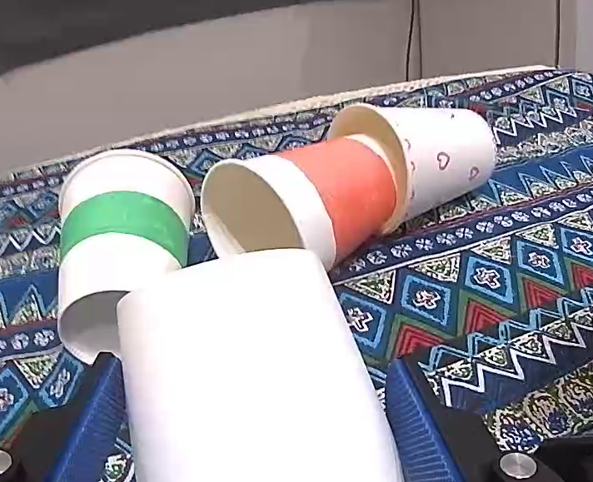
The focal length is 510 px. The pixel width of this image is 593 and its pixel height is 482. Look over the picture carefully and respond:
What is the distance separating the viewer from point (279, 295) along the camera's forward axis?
0.347 ft

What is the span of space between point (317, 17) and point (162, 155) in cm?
83.2

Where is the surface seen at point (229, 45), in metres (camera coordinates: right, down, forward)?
(-0.141, -0.427, 1.058)

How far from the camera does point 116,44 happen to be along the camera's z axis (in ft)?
3.165

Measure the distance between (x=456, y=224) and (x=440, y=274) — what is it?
0.052 metres

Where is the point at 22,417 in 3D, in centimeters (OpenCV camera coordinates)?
(-12.0, 7.9, 19.5)

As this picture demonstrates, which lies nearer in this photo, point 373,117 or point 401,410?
point 401,410

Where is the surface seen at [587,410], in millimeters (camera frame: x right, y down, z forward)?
(120, 69, 177)

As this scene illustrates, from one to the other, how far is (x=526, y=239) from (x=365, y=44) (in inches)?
39.78

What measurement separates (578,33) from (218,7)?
722mm

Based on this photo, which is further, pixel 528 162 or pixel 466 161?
pixel 528 162

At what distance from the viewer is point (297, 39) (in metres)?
1.109

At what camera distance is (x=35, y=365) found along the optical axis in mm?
223

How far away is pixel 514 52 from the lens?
92.3 cm

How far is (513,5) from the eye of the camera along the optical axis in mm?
873

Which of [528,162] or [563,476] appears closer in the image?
[563,476]

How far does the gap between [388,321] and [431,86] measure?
0.352 metres

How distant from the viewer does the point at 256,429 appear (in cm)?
9.0

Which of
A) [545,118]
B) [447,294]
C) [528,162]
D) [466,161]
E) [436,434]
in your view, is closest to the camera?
[436,434]

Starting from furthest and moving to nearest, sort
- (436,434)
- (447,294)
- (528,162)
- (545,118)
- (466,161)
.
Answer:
(545,118)
(528,162)
(466,161)
(447,294)
(436,434)

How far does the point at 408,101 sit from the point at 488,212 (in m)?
0.184

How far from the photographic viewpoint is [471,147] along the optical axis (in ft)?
0.942

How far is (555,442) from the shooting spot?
0.128 m
